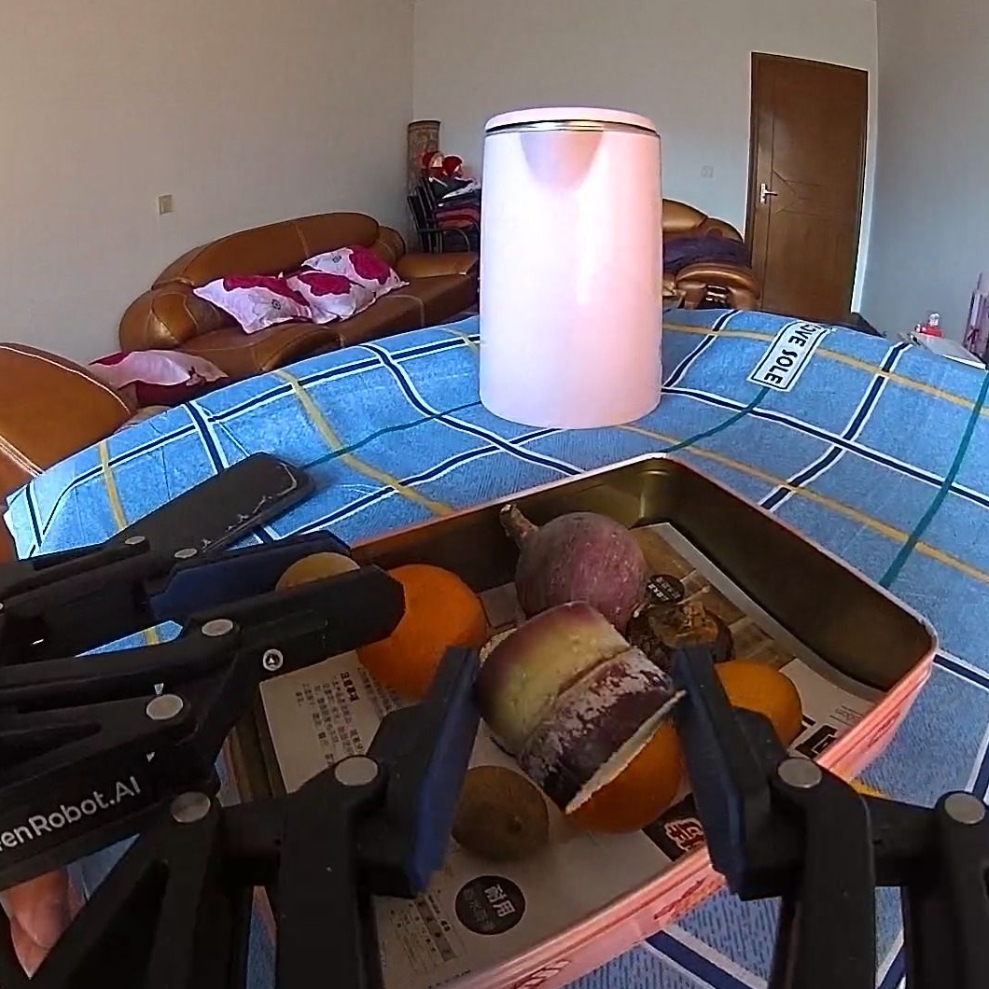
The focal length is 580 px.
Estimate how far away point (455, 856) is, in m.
0.140
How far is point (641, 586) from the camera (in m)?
0.199
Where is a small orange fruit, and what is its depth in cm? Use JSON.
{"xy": [443, 610], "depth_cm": 18.3}
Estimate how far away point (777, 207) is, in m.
3.598
